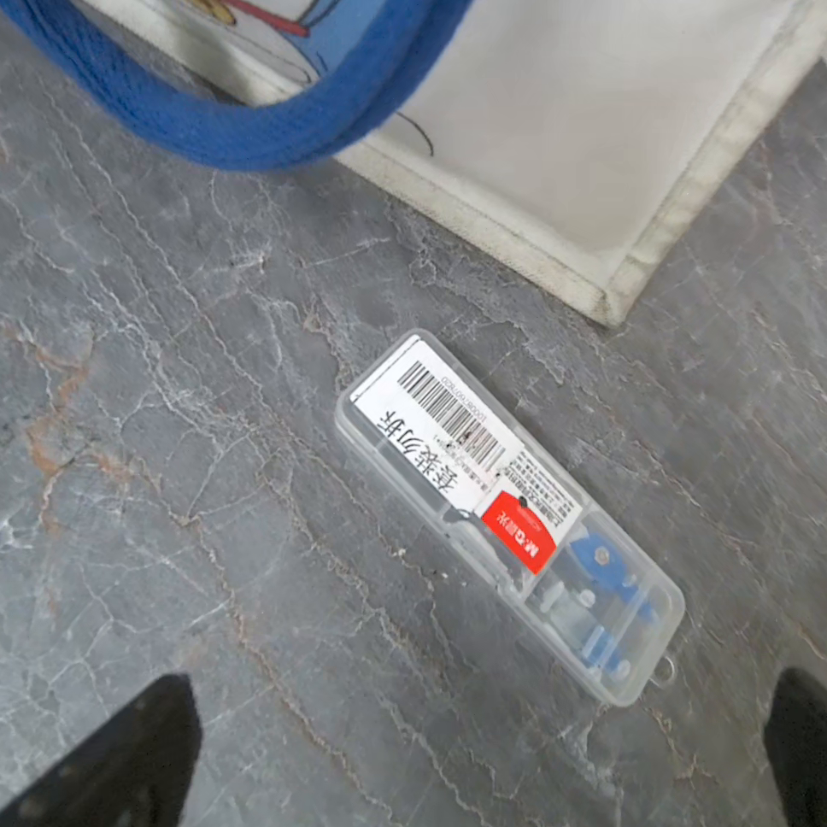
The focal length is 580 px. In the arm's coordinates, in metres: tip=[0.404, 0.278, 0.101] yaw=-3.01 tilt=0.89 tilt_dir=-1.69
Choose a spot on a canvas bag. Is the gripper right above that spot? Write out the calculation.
Canvas bag: at (559, 120)
Where the gripper would land: (388, 682)
Offset right in the image ≈ 0.026 m
Offset up in the image ≈ 0.136 m
Image right, in the arm's axes = (cos(yaw), sin(yaw)) = (cos(-3.01), sin(-3.01)) = (-0.991, -0.131)
Image up, in the arm's axes = (-sin(yaw), cos(yaw)) = (0.131, -0.991)
Move = offset right × image right + offset up × image up = 0.026 × (-0.991, -0.131) + 0.136 × (0.131, -0.991) = (-0.008, -0.138) m
New position = tip + move = (0.404, 0.278) + (-0.008, -0.138) = (0.396, 0.140) m
Length of the move = √((-0.008)² + (-0.138)²) = 0.138 m
Lined up (within 0.02 m)? 0.138 ≥ 0.02, so no
